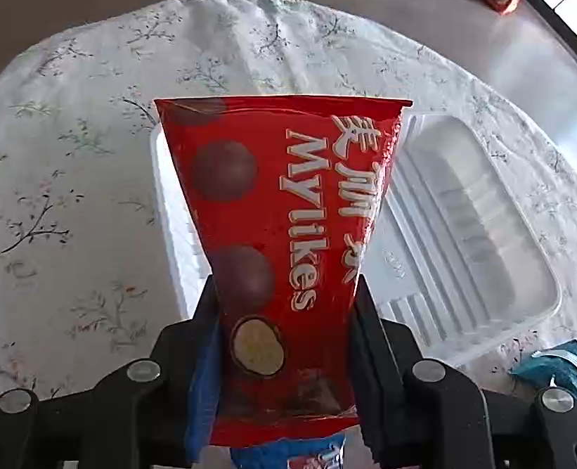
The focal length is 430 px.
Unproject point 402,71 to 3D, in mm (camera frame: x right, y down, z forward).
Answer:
(157, -219, 547)

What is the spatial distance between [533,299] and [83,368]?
0.41 meters

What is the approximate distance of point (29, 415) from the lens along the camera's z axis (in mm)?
64

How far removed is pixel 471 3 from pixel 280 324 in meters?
2.42

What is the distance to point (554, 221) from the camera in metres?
0.47

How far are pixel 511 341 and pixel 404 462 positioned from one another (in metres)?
0.36

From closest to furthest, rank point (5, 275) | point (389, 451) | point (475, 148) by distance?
1. point (389, 451)
2. point (5, 275)
3. point (475, 148)

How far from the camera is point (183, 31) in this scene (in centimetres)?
47.6

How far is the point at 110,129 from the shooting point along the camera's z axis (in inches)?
14.89

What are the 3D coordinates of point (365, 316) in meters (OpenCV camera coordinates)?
(0.018, 0.019, 0.097)

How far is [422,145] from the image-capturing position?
46.2 centimetres

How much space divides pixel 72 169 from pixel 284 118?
12.44 inches

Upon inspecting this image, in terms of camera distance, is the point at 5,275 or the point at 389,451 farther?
the point at 5,275

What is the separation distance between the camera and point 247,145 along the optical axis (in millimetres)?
92

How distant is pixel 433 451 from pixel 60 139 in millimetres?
395

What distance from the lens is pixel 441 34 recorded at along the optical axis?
164.1cm

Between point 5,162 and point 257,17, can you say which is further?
point 257,17

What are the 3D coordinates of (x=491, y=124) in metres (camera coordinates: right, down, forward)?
(0.281, -0.144, 0.539)

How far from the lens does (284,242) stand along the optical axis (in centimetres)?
9.5

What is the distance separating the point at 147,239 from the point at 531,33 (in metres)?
2.51

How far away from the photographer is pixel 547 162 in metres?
0.53

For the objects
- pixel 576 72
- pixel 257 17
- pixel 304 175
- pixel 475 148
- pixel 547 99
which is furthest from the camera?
pixel 576 72
